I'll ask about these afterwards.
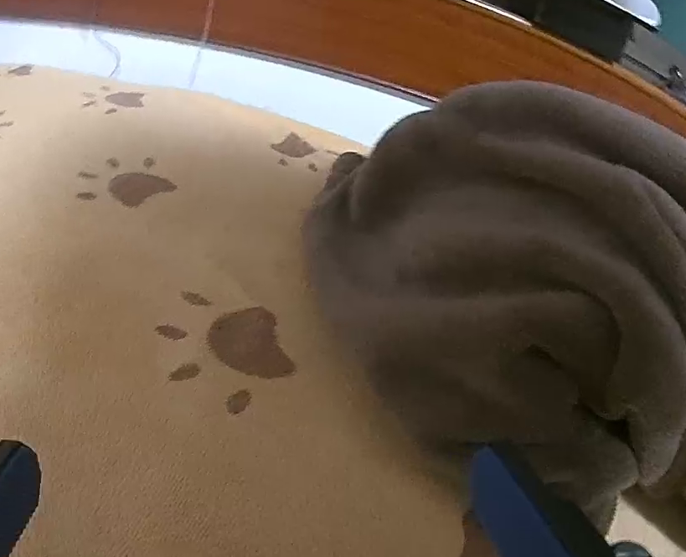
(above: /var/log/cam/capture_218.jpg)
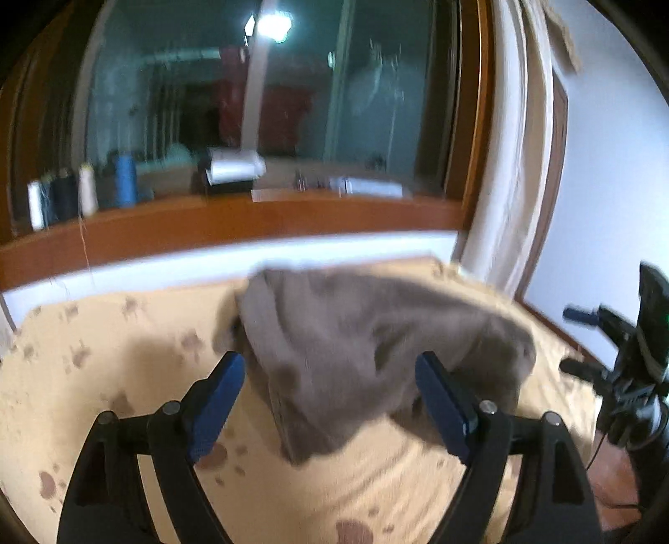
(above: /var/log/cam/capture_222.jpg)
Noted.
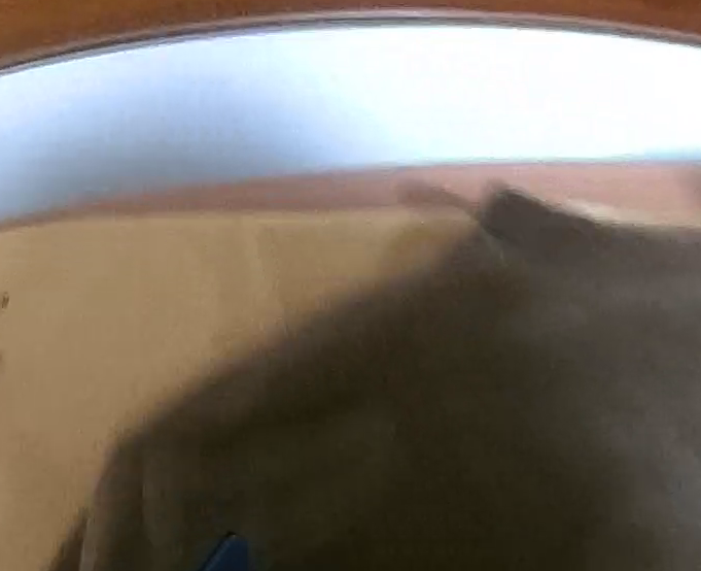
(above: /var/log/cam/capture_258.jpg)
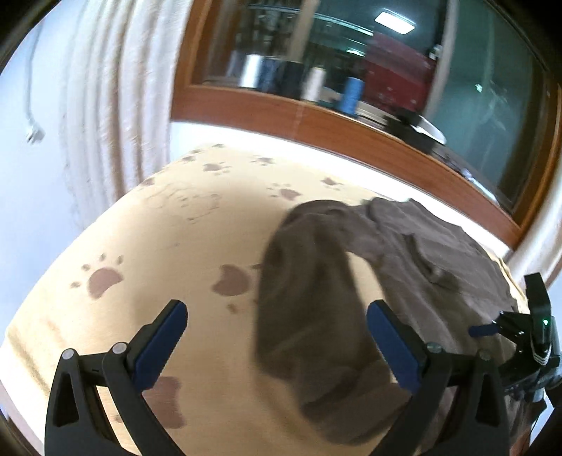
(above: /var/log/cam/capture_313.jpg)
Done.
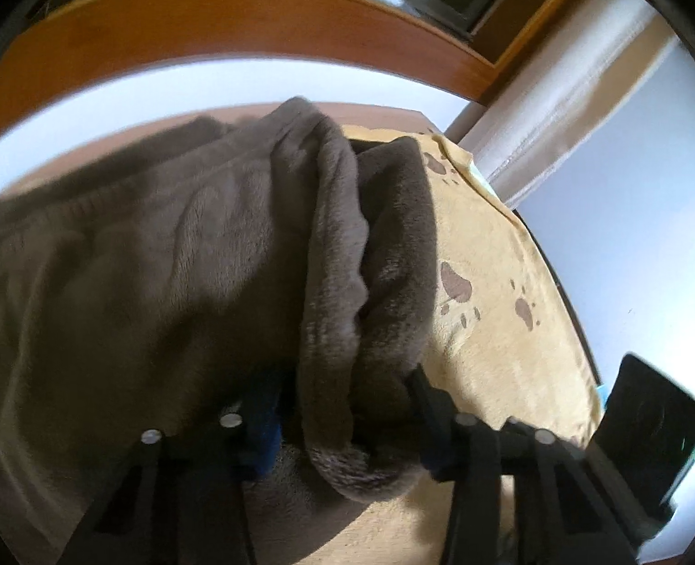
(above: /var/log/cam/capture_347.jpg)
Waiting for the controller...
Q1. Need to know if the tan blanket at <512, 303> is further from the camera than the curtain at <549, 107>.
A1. no

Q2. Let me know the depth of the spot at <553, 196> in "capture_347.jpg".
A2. 137.5 centimeters

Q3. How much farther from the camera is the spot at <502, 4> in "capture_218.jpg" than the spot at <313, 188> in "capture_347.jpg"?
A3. 25.3 centimeters

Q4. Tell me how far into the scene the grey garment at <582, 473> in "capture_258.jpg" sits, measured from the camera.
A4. 16.6 centimeters

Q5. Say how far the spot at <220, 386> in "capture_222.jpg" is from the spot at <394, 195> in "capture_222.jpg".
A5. 70.2 centimeters

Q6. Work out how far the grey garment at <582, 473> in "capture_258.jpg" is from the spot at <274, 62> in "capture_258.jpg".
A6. 20.3 centimeters

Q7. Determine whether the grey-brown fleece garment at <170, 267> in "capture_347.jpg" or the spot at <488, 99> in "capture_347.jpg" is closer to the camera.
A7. the grey-brown fleece garment at <170, 267> in "capture_347.jpg"

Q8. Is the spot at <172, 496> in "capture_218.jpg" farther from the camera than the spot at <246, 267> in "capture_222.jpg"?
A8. no

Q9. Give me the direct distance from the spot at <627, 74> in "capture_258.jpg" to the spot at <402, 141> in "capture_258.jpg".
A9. 11.9 centimeters

